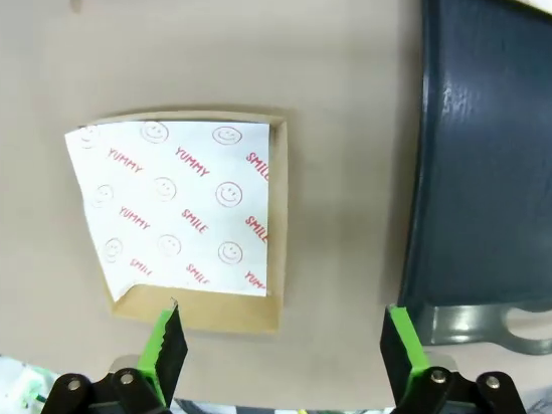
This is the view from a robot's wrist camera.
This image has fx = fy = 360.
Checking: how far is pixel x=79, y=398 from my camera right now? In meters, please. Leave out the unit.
0.078

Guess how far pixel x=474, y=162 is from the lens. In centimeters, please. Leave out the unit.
21.3

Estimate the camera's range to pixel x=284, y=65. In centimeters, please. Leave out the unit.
21.1

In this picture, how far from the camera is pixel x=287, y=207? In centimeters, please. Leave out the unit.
24.1

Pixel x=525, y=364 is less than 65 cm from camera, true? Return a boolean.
true

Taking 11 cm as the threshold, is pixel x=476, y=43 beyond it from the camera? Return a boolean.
true

